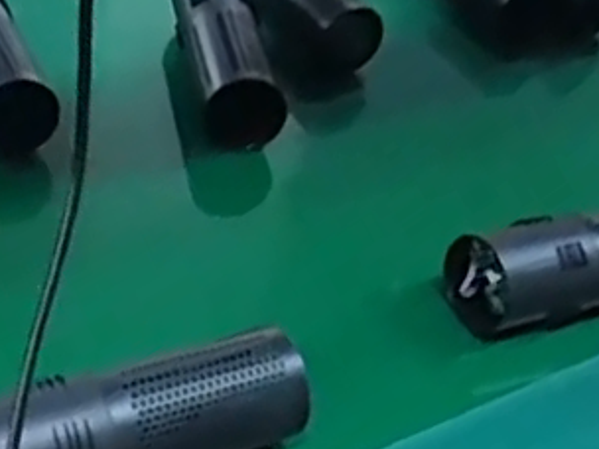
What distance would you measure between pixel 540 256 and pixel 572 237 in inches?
1.08

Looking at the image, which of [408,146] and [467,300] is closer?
[467,300]

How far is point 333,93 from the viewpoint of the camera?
88.3cm

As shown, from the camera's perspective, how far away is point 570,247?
2.123 ft

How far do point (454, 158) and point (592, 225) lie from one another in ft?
1.390

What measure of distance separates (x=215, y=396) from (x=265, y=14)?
46.5 cm

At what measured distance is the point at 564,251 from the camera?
646 mm

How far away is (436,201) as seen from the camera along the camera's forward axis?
3.682 ft

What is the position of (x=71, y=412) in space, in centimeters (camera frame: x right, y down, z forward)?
(-9.5, 7.9, 46.7)

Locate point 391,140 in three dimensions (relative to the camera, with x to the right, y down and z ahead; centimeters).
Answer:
(8.8, -8.2, 112.8)

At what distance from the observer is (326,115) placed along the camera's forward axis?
0.899 metres

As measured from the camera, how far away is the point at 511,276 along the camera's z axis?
0.633m

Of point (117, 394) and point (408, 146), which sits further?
point (408, 146)

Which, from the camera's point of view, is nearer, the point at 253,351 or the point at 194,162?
the point at 253,351

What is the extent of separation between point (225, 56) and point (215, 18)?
52mm

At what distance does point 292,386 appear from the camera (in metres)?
0.526

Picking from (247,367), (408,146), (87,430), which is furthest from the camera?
(408,146)

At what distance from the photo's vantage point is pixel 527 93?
103.1 cm

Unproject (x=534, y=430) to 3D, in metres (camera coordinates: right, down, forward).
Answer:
(0.115, 0.101, 0.569)

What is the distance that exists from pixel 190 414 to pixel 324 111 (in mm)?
440

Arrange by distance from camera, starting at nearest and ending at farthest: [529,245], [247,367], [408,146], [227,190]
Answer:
1. [247,367]
2. [529,245]
3. [227,190]
4. [408,146]

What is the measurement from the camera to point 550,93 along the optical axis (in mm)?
1046

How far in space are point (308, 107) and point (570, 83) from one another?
0.909 feet
